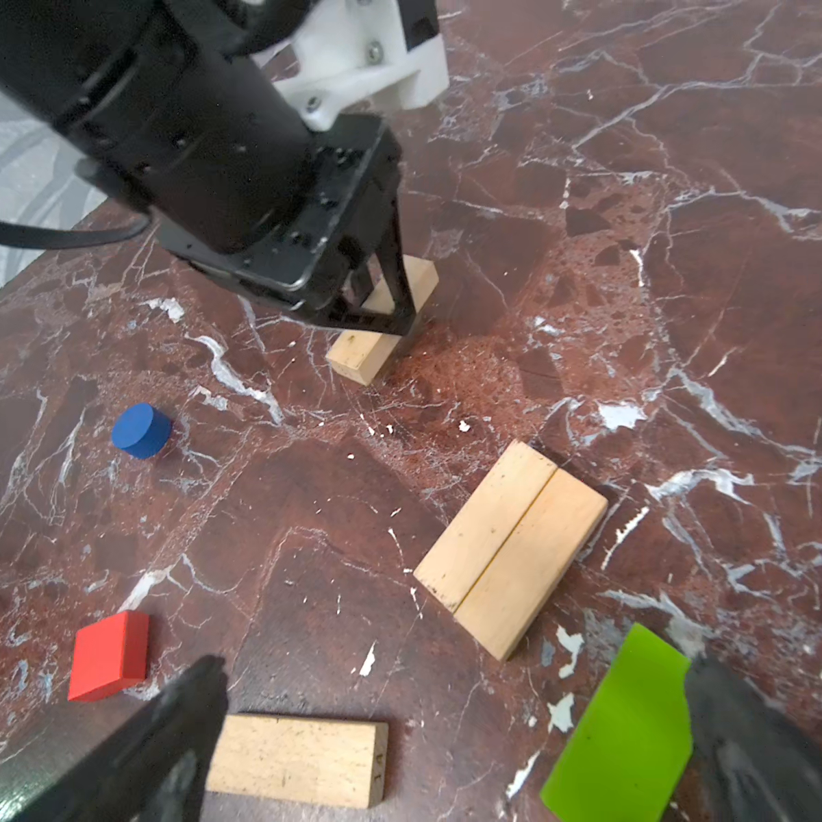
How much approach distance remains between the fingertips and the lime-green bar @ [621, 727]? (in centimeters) Looks like 2.8 centimeters.
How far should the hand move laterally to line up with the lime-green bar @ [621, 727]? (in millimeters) 56 millimeters to the right to line up with the lime-green bar @ [621, 727].
